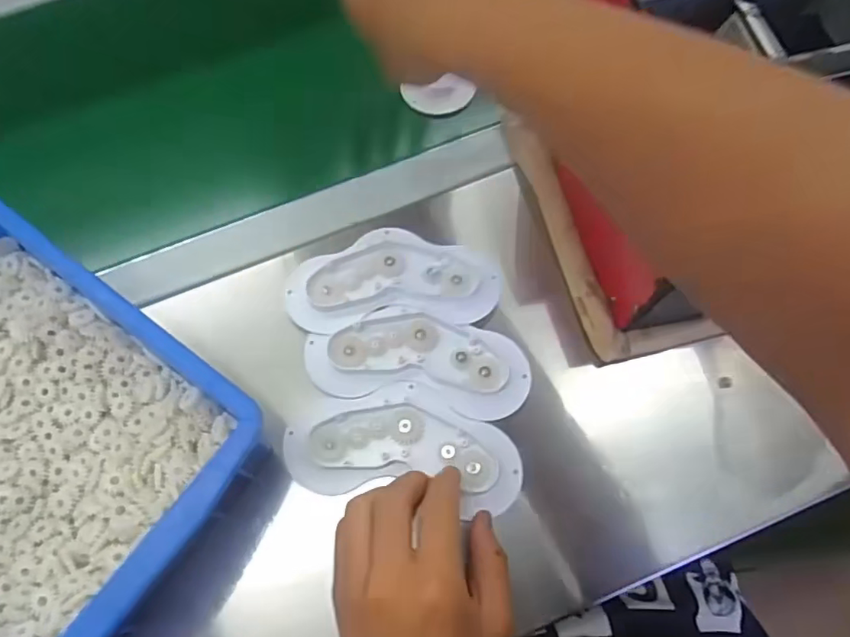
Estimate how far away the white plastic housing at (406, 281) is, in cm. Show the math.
Opposite edges: (286, 286), (498, 271)
True size ~ 15.3 cm
Apparent size = sqrt((498 - 286)**2 + (286 - 271)**2) = 213 px
Focal length ~ 550 px
Depth = focal length * true size / apparent size = 550 * 15.3 / 213 = 39.5 cm
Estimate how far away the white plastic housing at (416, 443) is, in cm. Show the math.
Opposite edges: (283, 435), (523, 474)
True size ~ 15.7 cm
Apparent size = sqrt((523 - 283)**2 + (474 - 435)**2) = 243 px
Depth = focal length * true size / apparent size = 550 * 15.7 / 243 = 35.5 cm
